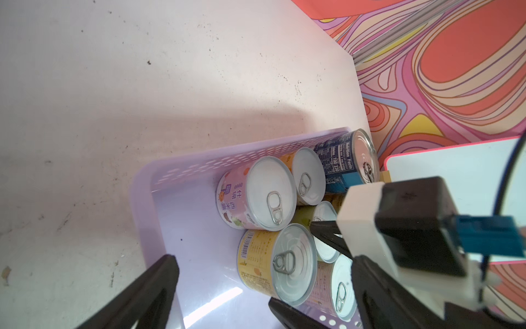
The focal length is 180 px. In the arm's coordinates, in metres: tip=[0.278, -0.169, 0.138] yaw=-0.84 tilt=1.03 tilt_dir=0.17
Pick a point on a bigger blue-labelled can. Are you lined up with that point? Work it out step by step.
Bigger blue-labelled can: at (344, 159)
Going straight down, the gripper lands at: (181, 249)
Error right in the picture ≈ 0.167 m
Error up in the picture ≈ 0.101 m
Picture right, in the arm's axes = (cos(yaw), sin(yaw)) = (cos(-0.84), sin(-0.84)) = (0.667, -0.745)
Picture up, in the arm's axes = (-sin(yaw), cos(yaw)) = (0.745, 0.667)
Move = error right * picture right + error up * picture up = 0.167 * (0.667, -0.745) + 0.101 * (0.745, 0.667) = (0.187, -0.057) m
New position = tip + move = (0.278, -0.169) + (0.187, -0.057) = (0.465, -0.226) m
Length of the move = sqrt(0.187^2 + (-0.057)^2) = 0.195 m
Lined up (within 0.02 m)? 0.195 >= 0.02, so no
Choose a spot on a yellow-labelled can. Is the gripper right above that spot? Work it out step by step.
Yellow-labelled can: at (277, 263)
Going straight down, the gripper lands at: (181, 249)
Error right in the picture ≈ 0.077 m
Error up in the picture ≈ -0.014 m
Picture right, in the arm's axes = (cos(yaw), sin(yaw)) = (cos(-0.84), sin(-0.84)) = (0.667, -0.745)
Picture up, in the arm's axes = (-sin(yaw), cos(yaw)) = (0.745, 0.667)
Move = error right * picture right + error up * picture up = 0.077 * (0.667, -0.745) + (-0.014) * (0.745, 0.667) = (0.041, -0.067) m
New position = tip + move = (0.278, -0.169) + (0.041, -0.067) = (0.319, -0.236) m
Length of the move = sqrt(0.041^2 + (-0.067)^2) = 0.079 m
Lined up (within 0.02 m)? 0.079 >= 0.02, so no
